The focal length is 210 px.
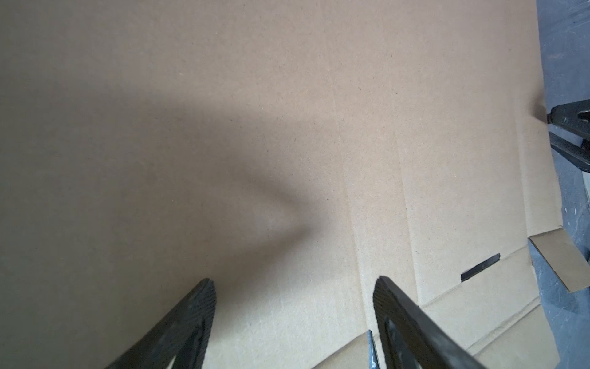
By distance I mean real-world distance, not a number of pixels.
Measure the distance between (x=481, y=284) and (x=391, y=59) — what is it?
21.2 centimetres

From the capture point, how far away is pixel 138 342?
0.215 feet

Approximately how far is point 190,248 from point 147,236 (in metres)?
0.018

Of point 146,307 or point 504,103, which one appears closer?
point 146,307

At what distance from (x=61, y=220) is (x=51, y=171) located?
0.058 feet

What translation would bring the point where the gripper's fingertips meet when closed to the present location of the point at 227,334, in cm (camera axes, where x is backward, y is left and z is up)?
(-0.9, 3.3, -2.4)

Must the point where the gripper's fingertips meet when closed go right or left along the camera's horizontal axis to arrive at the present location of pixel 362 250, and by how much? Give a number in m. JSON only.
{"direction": "right", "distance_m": 0.046}

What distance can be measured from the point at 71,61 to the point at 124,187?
0.049 meters

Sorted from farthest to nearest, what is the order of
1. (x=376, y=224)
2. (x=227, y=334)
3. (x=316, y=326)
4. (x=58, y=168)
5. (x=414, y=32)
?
(x=414, y=32), (x=376, y=224), (x=316, y=326), (x=227, y=334), (x=58, y=168)

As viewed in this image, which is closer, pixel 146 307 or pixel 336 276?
pixel 146 307

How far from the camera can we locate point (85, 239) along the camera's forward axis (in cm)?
8.1

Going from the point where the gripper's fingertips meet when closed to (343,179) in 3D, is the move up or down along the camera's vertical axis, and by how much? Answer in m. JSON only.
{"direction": "up", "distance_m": 0.048}

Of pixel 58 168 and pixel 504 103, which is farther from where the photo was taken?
pixel 504 103

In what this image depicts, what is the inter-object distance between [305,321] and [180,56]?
0.147 metres

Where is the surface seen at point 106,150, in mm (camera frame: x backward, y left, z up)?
(-85, 77, 9)

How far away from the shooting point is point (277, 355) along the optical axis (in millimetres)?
114

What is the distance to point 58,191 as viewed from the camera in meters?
0.078

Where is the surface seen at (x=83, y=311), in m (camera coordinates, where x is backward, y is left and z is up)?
(-0.080, 0.082, -0.050)

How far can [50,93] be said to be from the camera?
0.078 meters

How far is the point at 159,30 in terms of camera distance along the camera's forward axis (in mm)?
93

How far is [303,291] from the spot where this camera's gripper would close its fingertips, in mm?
31

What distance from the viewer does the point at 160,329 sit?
70 mm

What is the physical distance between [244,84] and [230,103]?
0.042ft

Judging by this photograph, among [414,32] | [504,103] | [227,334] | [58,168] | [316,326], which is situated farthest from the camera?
[504,103]

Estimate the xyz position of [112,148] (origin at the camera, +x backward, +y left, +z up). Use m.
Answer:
(-0.085, 0.075, 0.010)

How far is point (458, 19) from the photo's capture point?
0.195m

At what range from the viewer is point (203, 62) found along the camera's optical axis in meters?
0.100
